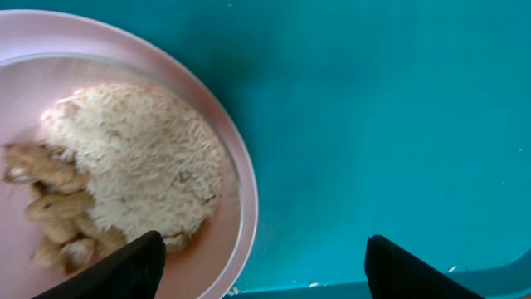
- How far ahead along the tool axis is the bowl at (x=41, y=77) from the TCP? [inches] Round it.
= 2
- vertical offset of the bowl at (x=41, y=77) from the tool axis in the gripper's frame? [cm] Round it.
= up by 5
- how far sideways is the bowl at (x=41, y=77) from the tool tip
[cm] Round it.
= left by 10
